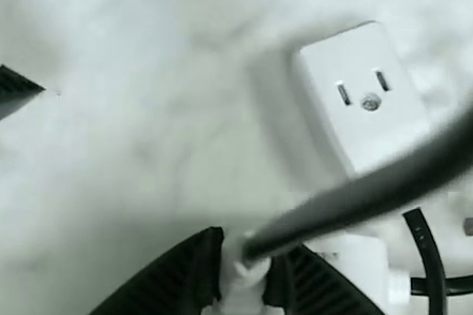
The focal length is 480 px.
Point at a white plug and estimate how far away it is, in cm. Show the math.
Location: (365, 113)
Edges: (308, 122), (407, 76)
Size in the image = √((407 - 308)² + (122 - 76)²) = 109 px
Physical size ≈ 3.3 cm
Distance from the camera = focal length · physical size / size in the image = 480 · 3.3 / 109 = 14.5 cm
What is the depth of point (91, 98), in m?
0.14
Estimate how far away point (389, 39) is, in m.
0.15
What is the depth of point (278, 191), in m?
0.14
